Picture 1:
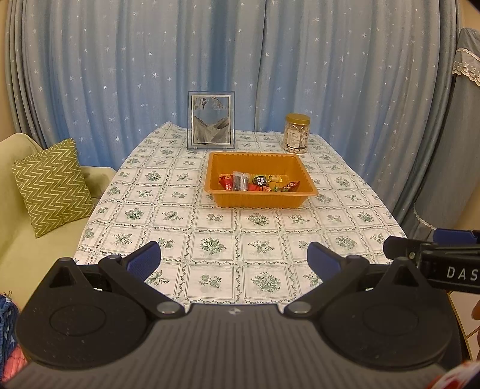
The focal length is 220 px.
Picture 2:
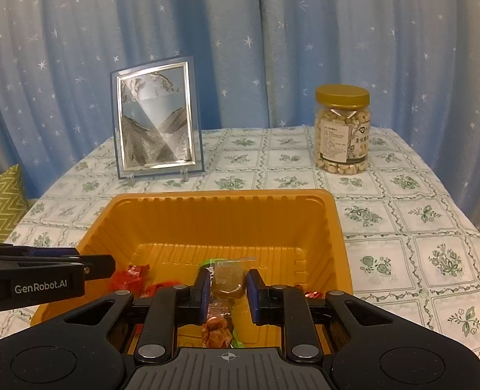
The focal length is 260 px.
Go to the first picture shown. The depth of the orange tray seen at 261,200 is 54 centimetres.
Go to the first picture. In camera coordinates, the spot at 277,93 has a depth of 102 centimetres.
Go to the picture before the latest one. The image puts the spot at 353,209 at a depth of 57 centimetres.
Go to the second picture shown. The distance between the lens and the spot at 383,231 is 30 centimetres.
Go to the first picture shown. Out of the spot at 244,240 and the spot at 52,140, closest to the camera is the spot at 244,240.
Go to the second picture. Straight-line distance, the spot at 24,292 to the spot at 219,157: 46 centimetres.
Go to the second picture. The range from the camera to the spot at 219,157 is 53 centimetres.
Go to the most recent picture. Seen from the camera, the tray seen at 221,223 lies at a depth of 30 centimetres.
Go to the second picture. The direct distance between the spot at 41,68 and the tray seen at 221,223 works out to 85 centimetres.
